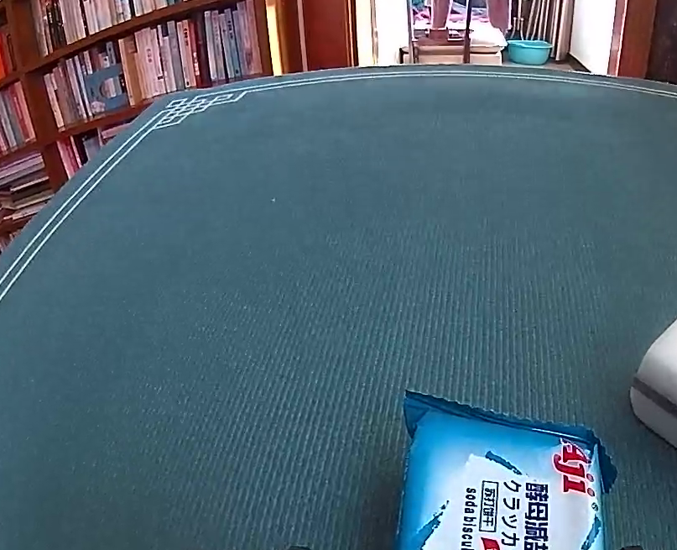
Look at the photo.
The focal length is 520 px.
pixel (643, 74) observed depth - 597 millimeters
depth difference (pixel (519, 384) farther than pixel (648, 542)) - 49 millimeters
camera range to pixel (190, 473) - 145 millimeters
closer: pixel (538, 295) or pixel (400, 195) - Pixel (538, 295)
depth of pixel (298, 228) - 242 millimeters
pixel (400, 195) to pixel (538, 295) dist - 96 millimeters
